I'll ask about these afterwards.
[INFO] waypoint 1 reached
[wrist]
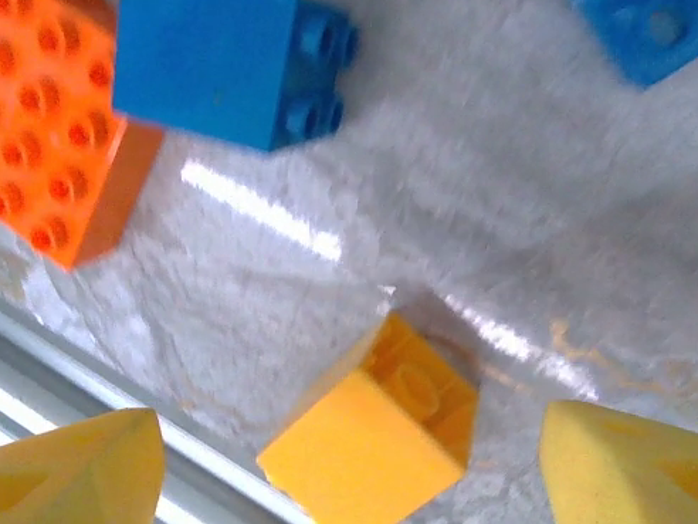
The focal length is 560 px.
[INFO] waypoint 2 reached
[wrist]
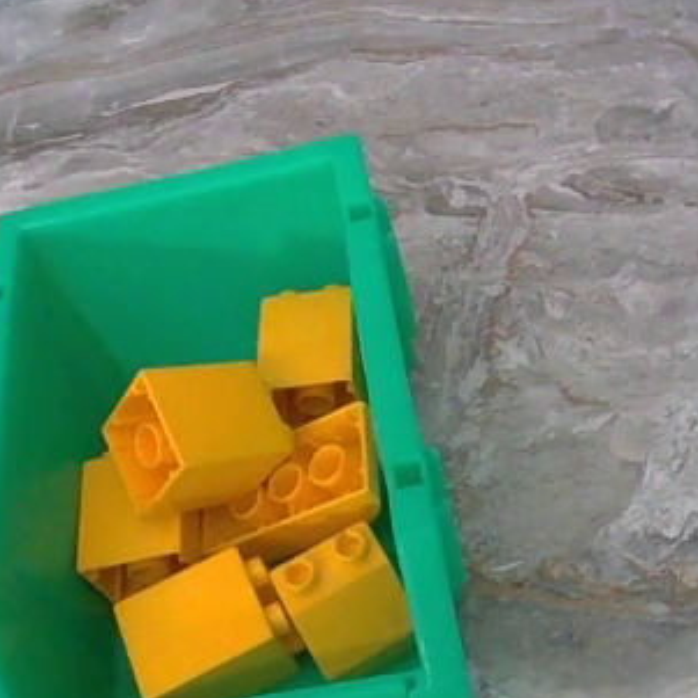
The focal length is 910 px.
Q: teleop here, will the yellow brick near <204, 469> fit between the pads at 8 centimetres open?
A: Yes.
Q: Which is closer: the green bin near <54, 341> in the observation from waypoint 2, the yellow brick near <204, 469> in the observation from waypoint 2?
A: The yellow brick.
